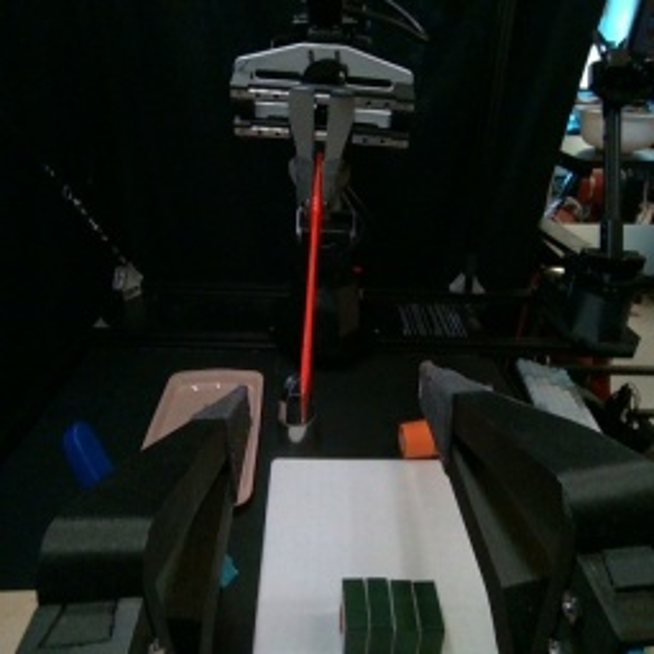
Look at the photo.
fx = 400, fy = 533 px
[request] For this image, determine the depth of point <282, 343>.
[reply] 715 millimeters, roughly.
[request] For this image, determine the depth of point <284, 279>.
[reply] 945 millimeters, roughly.
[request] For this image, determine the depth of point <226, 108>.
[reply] 821 millimeters, roughly.
